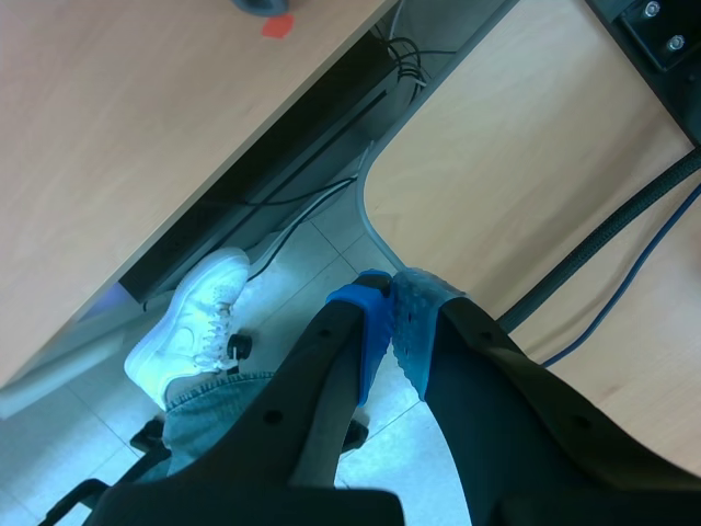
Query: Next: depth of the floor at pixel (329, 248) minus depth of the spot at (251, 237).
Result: About 11.2 inches
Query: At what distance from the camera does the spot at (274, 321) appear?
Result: About 48.6 inches
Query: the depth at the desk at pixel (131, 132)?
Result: About 15.8 inches
